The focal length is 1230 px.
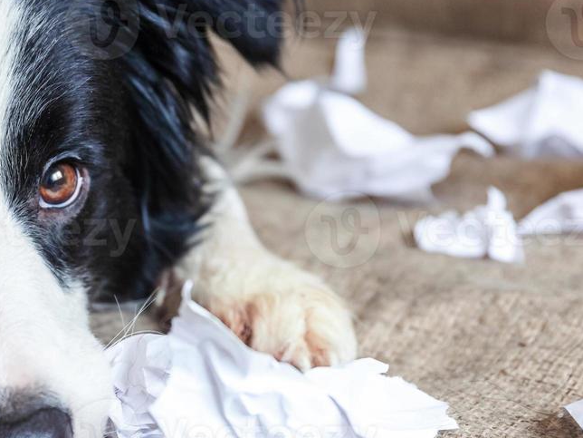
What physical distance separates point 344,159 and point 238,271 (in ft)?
2.17

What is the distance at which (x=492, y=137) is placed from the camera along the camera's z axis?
2864mm

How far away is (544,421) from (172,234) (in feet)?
2.56

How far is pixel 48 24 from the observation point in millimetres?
1877

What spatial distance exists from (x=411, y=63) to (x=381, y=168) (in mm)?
620

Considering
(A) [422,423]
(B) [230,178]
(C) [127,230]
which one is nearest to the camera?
(A) [422,423]

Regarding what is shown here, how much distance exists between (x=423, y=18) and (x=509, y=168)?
0.72 meters

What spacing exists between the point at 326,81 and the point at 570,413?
1.57 m

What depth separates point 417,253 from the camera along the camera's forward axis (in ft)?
7.89

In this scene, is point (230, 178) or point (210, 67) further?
point (230, 178)

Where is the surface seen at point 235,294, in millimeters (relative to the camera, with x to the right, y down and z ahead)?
(-93, 126, 2061)

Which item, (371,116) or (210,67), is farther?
(371,116)

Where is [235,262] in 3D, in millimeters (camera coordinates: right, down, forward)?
(-98, 76, 2152)

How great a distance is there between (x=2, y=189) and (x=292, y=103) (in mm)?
1183

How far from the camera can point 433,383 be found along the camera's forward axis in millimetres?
1865

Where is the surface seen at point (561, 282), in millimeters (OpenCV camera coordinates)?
(476, 113, 2236)

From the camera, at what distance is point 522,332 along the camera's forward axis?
1.98 metres

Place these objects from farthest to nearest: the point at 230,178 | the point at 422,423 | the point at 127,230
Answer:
the point at 230,178, the point at 127,230, the point at 422,423

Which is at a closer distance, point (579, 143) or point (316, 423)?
point (316, 423)

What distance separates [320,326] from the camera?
1901 millimetres

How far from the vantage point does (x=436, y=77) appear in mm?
3129

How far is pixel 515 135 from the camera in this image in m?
2.84

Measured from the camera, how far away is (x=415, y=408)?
168cm
